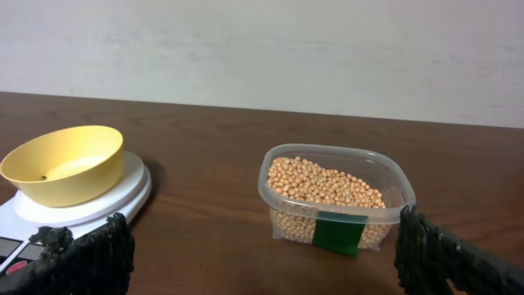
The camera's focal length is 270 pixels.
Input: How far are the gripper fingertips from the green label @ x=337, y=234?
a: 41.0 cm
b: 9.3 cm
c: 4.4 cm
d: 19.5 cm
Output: d: 19.5 cm
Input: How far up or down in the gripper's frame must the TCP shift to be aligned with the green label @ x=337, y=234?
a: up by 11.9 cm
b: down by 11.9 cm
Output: b: down by 11.9 cm
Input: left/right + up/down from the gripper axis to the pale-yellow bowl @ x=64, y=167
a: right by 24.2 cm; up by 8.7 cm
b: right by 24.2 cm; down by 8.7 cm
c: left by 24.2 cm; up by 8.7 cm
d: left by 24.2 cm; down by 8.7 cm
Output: d: left by 24.2 cm; down by 8.7 cm
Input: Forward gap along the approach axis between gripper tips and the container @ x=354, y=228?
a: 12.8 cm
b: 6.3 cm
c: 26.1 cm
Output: a: 12.8 cm
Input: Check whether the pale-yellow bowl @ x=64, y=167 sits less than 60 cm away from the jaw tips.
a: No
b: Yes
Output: b: Yes
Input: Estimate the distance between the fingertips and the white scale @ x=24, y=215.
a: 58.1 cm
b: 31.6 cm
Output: b: 31.6 cm
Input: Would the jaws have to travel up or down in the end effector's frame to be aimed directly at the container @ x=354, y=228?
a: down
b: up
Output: a: down
